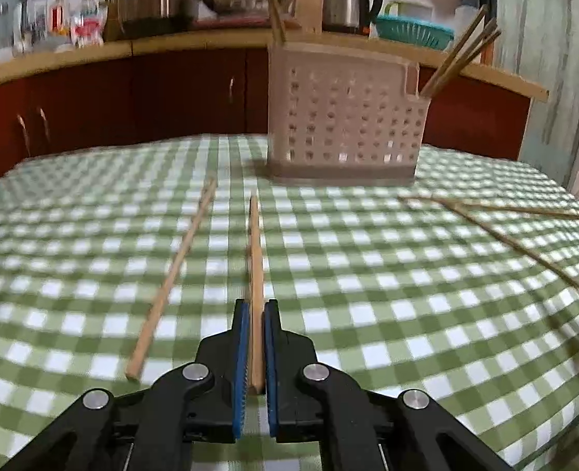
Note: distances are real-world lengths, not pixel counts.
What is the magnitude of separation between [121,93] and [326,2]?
654mm

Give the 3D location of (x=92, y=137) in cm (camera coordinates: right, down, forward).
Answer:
(-49.4, -25.1, 66.9)

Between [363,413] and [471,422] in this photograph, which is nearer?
[363,413]

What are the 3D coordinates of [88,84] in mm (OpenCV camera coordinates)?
(-486, -376, 607)

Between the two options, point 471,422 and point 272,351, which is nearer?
point 272,351

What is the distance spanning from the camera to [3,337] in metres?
0.127

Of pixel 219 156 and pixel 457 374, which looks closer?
pixel 457 374

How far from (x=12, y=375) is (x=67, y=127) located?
26.69 inches

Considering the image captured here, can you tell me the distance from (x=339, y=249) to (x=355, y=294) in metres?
0.053

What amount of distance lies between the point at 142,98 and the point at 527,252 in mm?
953

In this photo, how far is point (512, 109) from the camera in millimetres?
601

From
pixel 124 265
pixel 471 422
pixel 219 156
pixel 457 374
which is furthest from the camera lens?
pixel 219 156

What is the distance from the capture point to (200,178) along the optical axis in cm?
34.1

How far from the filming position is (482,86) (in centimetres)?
59.9

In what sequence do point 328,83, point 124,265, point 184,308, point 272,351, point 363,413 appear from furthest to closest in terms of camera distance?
point 328,83 > point 124,265 > point 184,308 > point 272,351 > point 363,413

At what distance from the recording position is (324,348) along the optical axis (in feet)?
0.536

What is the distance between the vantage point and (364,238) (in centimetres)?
25.9

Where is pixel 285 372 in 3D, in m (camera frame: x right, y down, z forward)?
(0.000, 0.037, 0.081)

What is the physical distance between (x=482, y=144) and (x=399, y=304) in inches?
27.18

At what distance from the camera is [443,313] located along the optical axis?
0.618 ft

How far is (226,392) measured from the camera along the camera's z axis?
71 millimetres

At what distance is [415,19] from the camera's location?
0.818 meters

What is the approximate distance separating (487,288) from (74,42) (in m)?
1.261
